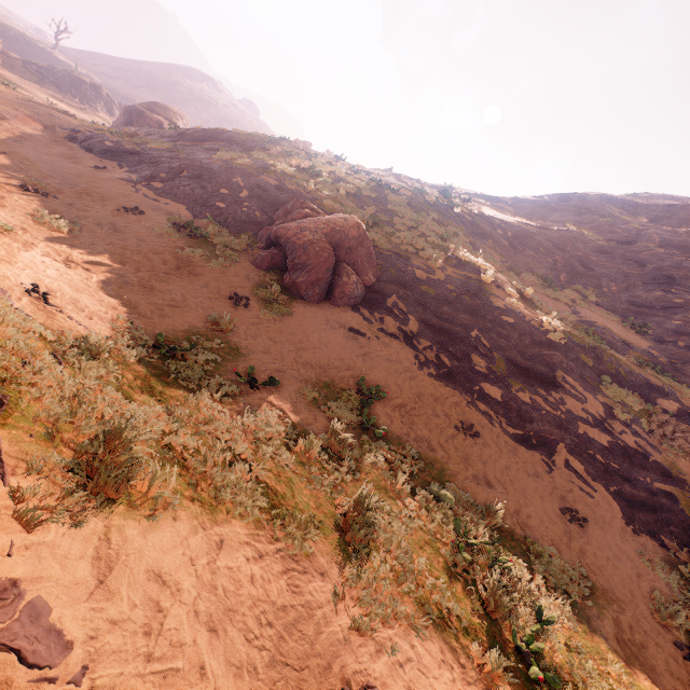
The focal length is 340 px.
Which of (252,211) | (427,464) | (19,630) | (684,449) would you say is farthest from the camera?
(252,211)

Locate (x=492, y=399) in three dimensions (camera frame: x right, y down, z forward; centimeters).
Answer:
(426, 158, 998)

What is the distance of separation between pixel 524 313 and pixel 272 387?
34.2 ft

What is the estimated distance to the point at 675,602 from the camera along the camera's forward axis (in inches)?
257

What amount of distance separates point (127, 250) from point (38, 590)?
919 cm

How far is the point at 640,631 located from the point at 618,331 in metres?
13.9

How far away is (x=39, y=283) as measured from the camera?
543cm

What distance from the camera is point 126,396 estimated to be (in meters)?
4.16

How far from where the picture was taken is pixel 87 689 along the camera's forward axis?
1.84 m

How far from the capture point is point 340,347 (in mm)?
9414

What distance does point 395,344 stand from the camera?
1058cm

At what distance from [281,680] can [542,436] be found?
900 centimetres

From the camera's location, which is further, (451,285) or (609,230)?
(609,230)

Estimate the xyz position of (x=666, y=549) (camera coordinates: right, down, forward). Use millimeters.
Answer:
(7218, 4583, 7738)

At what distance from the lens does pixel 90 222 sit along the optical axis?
9.80 m

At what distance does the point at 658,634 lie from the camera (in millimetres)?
5641

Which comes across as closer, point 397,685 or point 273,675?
point 273,675

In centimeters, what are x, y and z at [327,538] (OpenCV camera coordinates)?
(-21, 231, 411)

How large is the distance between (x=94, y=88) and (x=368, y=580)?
220 ft

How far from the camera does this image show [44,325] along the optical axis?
434 centimetres

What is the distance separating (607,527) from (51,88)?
65.8m

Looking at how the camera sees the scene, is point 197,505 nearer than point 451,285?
Yes

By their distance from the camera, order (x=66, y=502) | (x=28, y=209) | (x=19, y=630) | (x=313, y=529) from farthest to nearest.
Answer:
(x=28, y=209) → (x=313, y=529) → (x=66, y=502) → (x=19, y=630)
